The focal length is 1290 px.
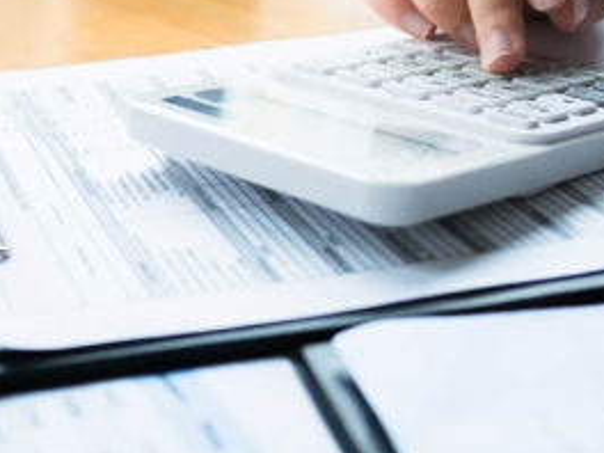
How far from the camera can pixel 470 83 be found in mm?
438

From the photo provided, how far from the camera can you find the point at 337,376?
30cm

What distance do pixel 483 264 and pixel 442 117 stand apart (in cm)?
7

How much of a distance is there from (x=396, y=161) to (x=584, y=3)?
21cm

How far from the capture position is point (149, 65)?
0.51m

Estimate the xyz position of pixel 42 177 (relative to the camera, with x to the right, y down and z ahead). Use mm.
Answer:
(-80, -15, 393)

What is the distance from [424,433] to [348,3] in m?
0.41

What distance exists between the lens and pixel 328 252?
352 millimetres

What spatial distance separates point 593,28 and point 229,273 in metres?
0.27

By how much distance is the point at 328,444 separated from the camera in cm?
27

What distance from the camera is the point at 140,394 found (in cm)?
29

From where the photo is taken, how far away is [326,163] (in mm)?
350

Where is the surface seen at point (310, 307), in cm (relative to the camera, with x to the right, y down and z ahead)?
(0, 2, 32)

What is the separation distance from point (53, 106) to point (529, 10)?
0.20 metres

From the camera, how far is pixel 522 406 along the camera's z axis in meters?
0.28

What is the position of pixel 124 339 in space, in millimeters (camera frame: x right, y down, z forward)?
(-42, 27, 303)

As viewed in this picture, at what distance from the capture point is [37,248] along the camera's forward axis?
1.13ft

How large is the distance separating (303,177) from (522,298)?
0.21 feet
